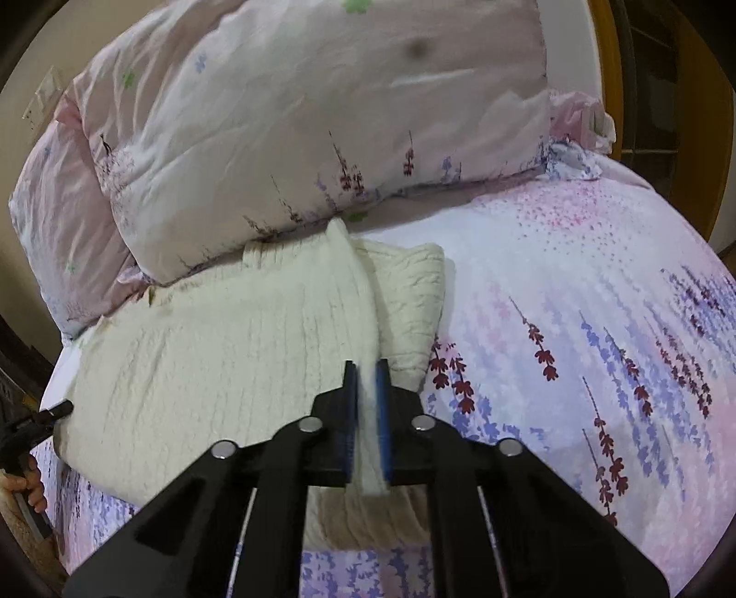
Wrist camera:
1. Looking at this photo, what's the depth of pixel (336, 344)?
about 163 mm
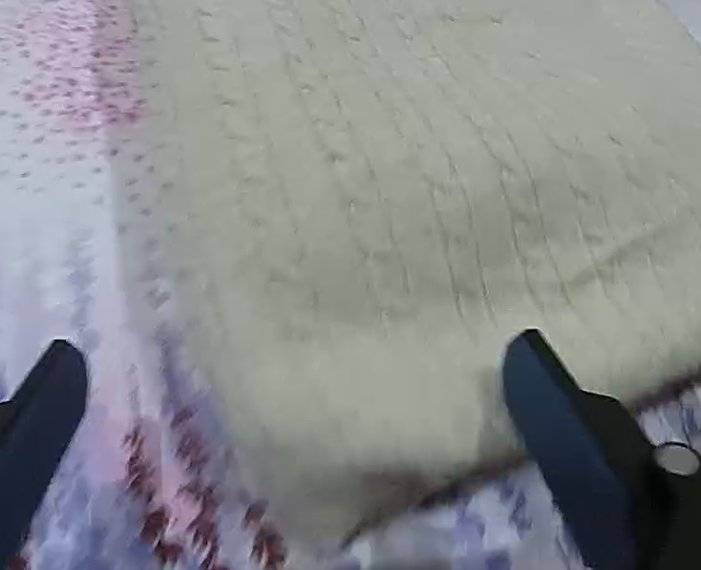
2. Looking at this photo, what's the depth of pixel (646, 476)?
about 75 mm
